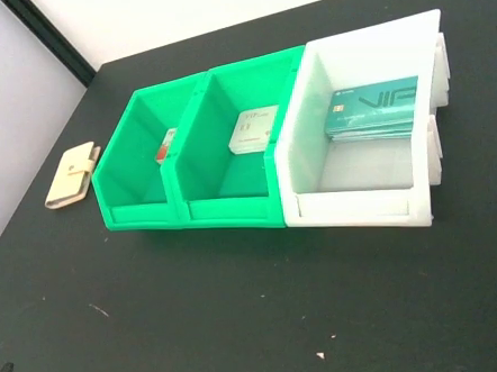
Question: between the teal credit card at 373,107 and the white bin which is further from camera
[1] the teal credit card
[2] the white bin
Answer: [1] the teal credit card

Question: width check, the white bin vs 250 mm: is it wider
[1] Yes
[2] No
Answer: [2] No

